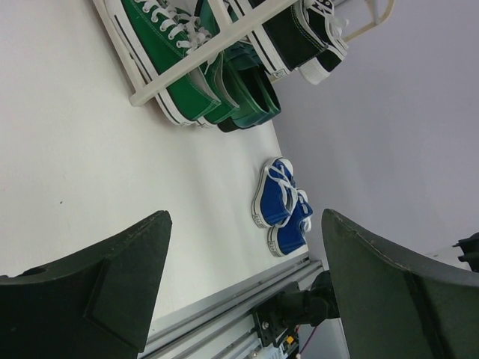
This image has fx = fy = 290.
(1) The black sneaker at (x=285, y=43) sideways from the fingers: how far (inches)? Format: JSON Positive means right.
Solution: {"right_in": 2.0}
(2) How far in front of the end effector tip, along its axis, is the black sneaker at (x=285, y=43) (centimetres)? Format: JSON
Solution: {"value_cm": 29.9}
